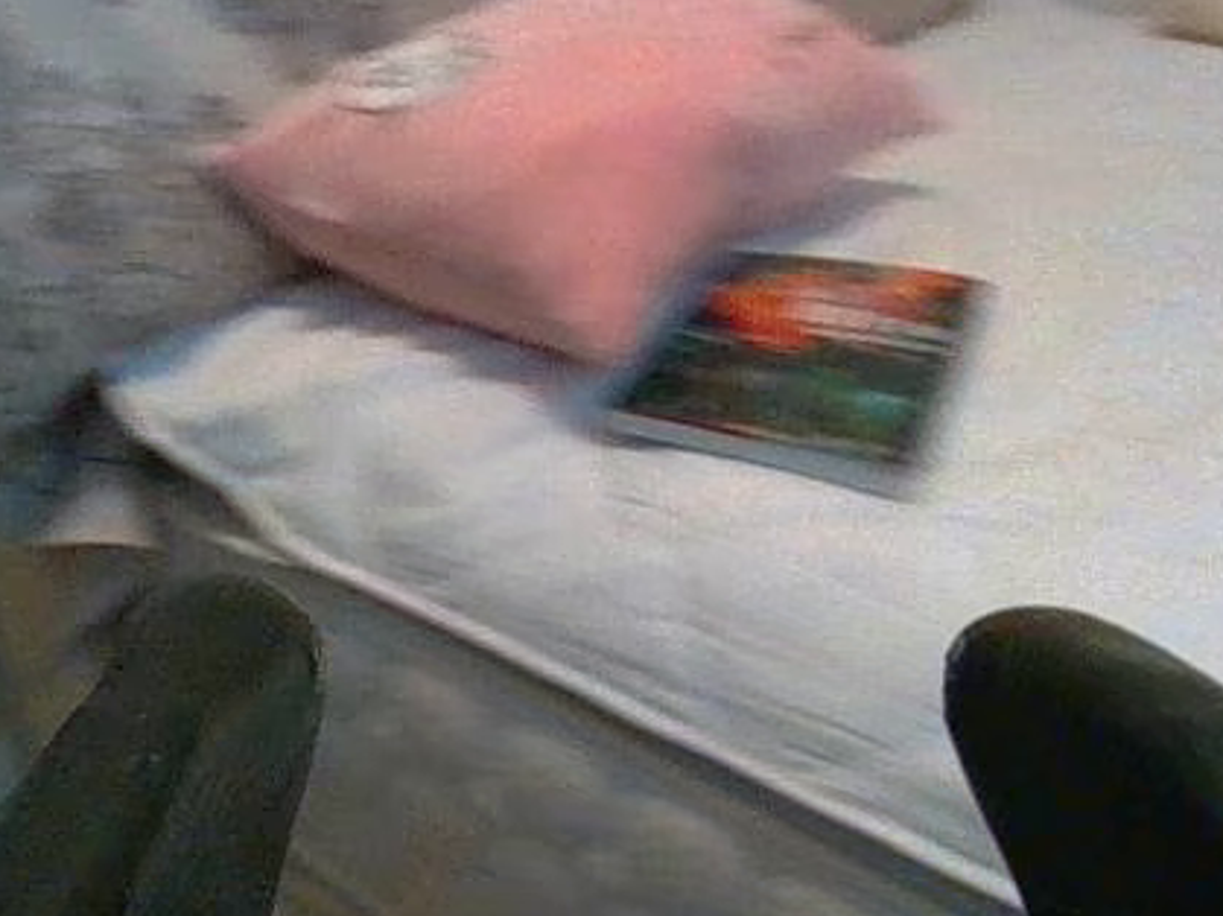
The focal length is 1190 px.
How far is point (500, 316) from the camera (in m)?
0.57
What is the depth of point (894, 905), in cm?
44.1
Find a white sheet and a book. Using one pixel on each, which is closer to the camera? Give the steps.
White sheet: pixel (1206, 450), depth ~ 52.1 cm
Book: pixel (812, 366), depth ~ 57.4 cm
Compare the depths: 52.1 < 57.4
Closer: white sheet
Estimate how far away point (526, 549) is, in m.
0.53
